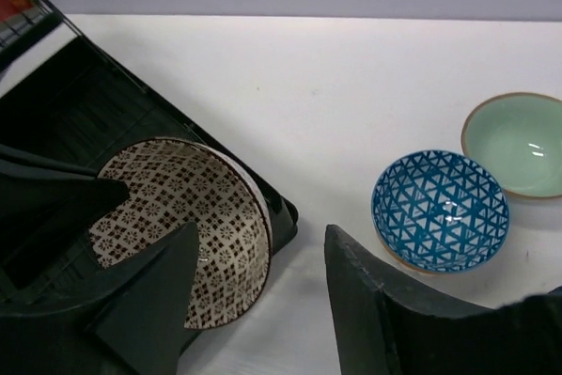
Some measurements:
### Scanning this image right to left, as in Arabic, would you reach the lattice bowl at column 182, row 181 after or before the centre?
after

### If this photo were printed on thin paper and viewed from the front, which side would the lattice bowl at column 182, row 181 be on, right or left?
left

